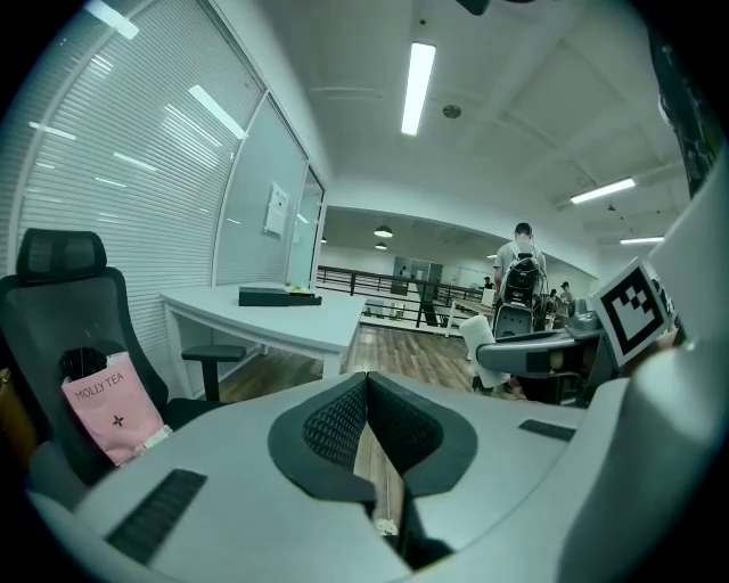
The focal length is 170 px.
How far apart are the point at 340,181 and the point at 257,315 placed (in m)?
3.257

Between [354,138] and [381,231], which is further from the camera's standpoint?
[381,231]

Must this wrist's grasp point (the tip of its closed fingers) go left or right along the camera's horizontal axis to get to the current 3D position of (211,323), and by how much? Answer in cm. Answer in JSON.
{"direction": "left", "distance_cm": 64.6}

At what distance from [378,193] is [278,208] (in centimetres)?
207.5

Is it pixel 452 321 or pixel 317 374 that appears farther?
pixel 452 321

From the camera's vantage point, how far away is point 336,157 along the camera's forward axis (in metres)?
2.919

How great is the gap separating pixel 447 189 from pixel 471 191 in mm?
535

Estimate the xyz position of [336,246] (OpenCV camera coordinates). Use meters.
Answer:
(-0.786, -1.238, 4.695)

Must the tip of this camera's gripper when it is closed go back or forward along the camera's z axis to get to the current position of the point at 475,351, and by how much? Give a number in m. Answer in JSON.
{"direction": "forward", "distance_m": 0.067}

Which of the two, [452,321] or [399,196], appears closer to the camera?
[399,196]

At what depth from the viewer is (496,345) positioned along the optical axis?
0.497 ft

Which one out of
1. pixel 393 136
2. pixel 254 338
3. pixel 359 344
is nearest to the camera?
pixel 254 338

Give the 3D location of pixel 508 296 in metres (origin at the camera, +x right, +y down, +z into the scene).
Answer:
(0.716, 0.029, 0.715)

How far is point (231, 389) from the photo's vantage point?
3.408ft

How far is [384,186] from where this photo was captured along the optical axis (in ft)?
9.791

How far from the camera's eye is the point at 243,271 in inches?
50.94

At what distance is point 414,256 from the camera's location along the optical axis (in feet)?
14.934

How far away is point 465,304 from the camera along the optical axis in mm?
2674

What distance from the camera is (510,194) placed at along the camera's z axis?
281.9 centimetres

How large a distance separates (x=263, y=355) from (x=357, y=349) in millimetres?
1166

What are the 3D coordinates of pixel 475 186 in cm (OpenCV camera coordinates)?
(227.6, -215.6, 287.4)

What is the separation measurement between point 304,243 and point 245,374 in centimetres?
201.8

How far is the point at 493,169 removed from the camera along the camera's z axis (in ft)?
9.064

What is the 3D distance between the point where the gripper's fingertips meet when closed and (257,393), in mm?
1491

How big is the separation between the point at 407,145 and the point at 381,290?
327.4 cm

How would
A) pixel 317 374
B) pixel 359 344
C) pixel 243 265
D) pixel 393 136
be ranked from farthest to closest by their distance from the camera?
pixel 393 136 → pixel 359 344 → pixel 317 374 → pixel 243 265

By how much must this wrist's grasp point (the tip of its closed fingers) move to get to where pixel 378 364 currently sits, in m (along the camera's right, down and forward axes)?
(0.153, 0.804, 1.786)
